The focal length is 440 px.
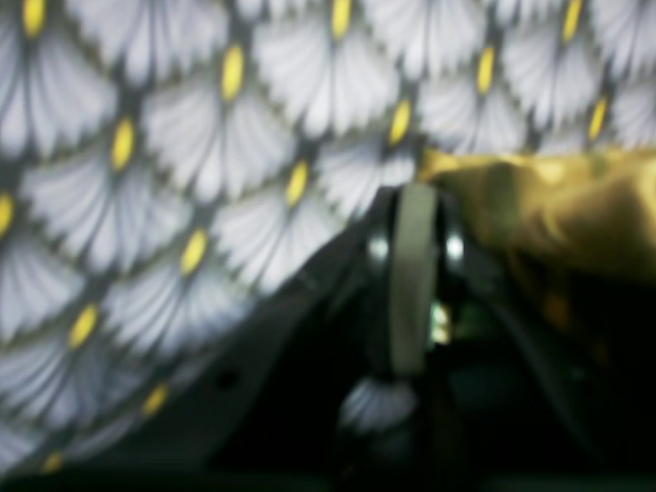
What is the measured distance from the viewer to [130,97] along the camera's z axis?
0.321 feet

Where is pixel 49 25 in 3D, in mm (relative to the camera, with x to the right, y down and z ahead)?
(-52, -42, 93)

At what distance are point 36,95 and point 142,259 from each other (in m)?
0.04

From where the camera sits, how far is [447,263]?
9.1cm

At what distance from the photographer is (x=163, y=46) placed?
96mm

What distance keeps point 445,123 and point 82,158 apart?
8.0cm

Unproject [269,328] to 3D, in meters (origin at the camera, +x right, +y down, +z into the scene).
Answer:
(-0.009, 0.014, 0.077)

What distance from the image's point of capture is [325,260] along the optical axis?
0.313 ft

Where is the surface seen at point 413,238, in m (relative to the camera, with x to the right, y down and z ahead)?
(0.019, -0.002, 0.098)

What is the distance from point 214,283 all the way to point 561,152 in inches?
3.84

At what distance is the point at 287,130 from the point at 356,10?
0.101 ft

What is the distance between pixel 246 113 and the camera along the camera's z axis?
102mm

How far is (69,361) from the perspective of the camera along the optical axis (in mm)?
111

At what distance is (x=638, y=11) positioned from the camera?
4.13 inches

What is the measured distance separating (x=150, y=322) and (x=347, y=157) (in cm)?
6.0

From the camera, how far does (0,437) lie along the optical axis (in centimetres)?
11.4

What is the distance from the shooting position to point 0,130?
0.10 m

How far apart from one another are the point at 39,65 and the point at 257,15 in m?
0.04
